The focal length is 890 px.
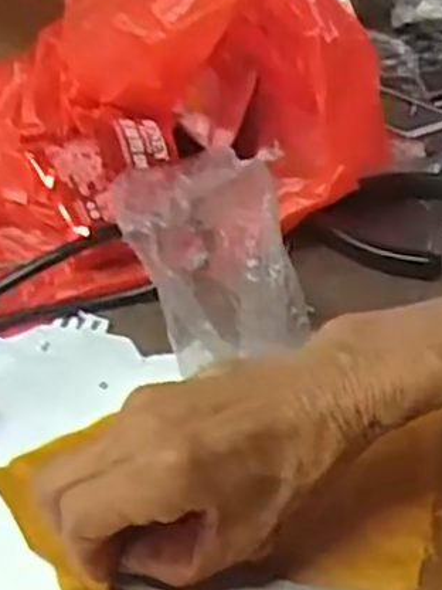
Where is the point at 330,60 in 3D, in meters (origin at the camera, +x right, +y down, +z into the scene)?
(0.059, -0.123, 0.486)

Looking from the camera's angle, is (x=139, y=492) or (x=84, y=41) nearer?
(x=139, y=492)

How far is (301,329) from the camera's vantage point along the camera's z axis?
0.368m

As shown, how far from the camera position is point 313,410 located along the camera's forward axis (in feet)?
0.974

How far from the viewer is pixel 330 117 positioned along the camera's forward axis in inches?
19.37

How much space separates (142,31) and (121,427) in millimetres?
299

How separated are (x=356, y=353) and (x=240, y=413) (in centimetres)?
4.8

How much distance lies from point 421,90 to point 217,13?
185 millimetres

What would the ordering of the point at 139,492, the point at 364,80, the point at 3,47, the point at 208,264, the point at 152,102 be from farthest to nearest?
the point at 3,47
the point at 152,102
the point at 364,80
the point at 208,264
the point at 139,492

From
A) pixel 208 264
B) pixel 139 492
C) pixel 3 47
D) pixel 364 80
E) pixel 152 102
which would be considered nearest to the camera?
pixel 139 492

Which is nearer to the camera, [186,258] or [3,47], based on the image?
[186,258]

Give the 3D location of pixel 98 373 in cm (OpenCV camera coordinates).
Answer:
(-5.8, 3.8, 42.9)

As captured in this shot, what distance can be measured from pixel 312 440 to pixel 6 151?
34.4cm

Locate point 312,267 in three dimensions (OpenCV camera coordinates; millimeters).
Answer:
(51, -15, 497)

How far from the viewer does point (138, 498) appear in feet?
0.921

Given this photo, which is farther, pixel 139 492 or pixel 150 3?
pixel 150 3

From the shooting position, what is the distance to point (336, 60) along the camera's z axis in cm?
48.9

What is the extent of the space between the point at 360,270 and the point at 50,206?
0.185m

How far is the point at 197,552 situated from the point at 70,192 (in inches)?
10.82

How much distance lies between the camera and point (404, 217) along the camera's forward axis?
0.505 metres

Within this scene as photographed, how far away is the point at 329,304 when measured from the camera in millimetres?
492

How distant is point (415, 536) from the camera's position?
329 millimetres

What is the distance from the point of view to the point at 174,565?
30.5cm
